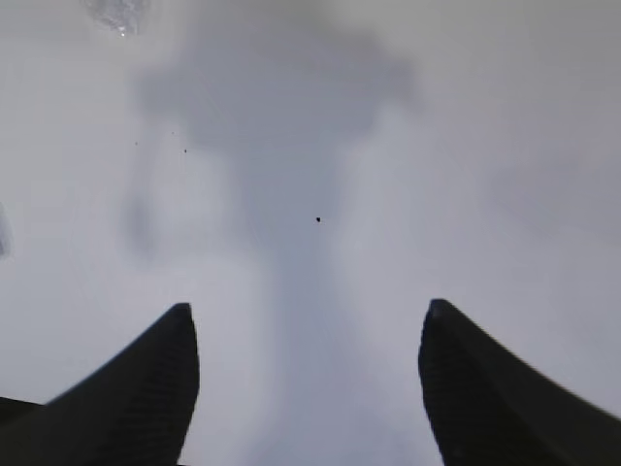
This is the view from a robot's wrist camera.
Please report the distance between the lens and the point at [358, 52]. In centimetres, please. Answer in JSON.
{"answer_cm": 30.3}
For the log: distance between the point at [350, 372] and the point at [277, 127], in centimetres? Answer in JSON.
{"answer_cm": 17.4}
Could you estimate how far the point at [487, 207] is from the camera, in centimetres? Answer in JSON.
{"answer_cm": 33.4}
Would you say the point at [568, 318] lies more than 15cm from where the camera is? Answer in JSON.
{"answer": true}
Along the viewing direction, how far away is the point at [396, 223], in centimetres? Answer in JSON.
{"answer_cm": 32.3}
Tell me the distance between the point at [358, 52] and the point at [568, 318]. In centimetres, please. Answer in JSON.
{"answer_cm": 24.8}
